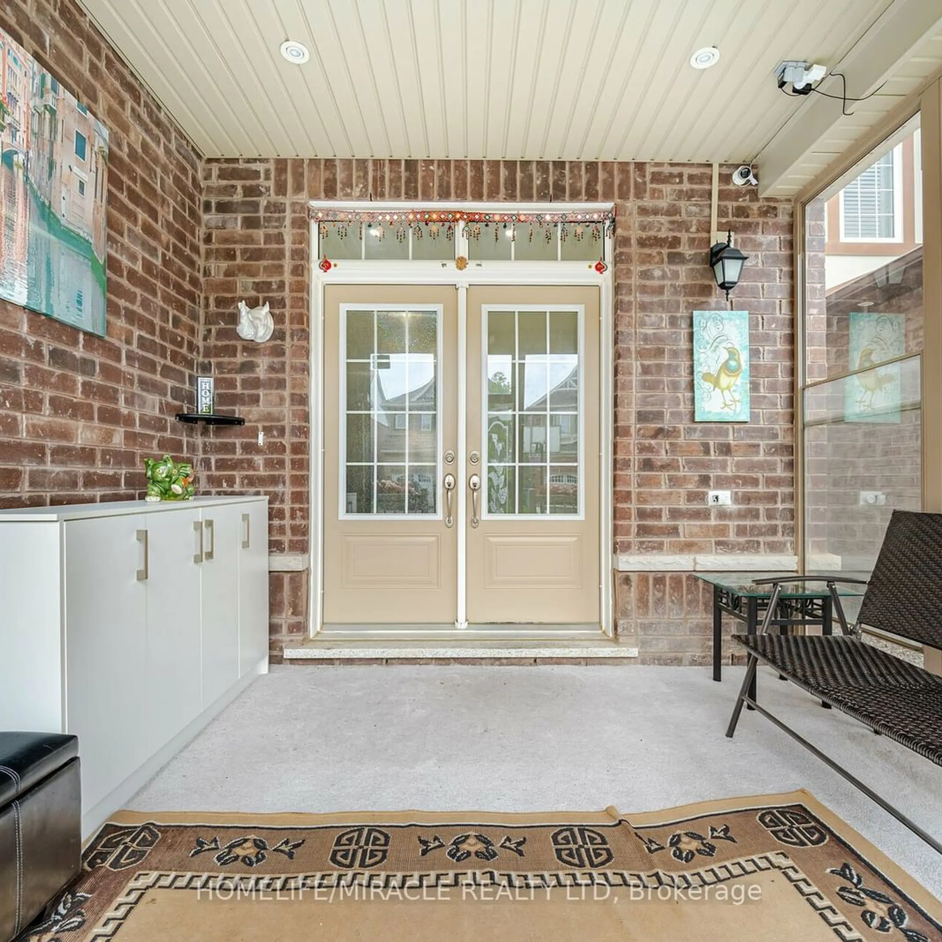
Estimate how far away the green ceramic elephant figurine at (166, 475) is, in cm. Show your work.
Edges: (145, 477), (195, 477)
Physical size ≈ 22.8 cm
Size in pixels = 195 - 145 = 50 px
Focal length ≈ 540 px
Depth = focal length · physical size / size in pixels = 540 · 22.8 / 50 = 246.2 cm
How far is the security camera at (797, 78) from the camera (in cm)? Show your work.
Edges: (775, 75), (827, 75)
Physical size ≈ 24.7 cm
Size in pixels = 827 - 775 = 52 px
Depth = focal length · physical size / size in pixels = 540 · 24.7 / 52 = 256.5 cm
